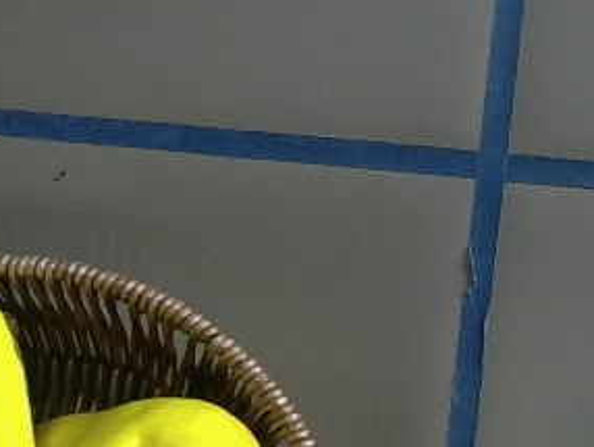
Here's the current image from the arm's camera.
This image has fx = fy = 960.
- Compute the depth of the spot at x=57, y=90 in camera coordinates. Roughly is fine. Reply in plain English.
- The camera sees the spot at x=57, y=90 at a depth of 379 mm.
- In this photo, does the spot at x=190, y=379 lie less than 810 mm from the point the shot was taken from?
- Yes
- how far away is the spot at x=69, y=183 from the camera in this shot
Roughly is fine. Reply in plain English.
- The distance from the camera to the spot at x=69, y=183 is 375 mm.
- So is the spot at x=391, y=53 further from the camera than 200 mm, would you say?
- Yes
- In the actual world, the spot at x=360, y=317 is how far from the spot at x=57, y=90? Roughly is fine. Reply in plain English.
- The estimated distance from the spot at x=57, y=90 to the spot at x=360, y=317 is 141 mm.
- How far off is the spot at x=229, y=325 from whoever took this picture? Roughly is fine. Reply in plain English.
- The camera depth at the spot at x=229, y=325 is 355 mm.
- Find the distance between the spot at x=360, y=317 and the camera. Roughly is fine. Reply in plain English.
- The spot at x=360, y=317 has a depth from the camera of 345 mm.
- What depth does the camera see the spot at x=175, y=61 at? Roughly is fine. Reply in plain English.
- From the viewpoint of this photo, the spot at x=175, y=61 is 370 mm away.
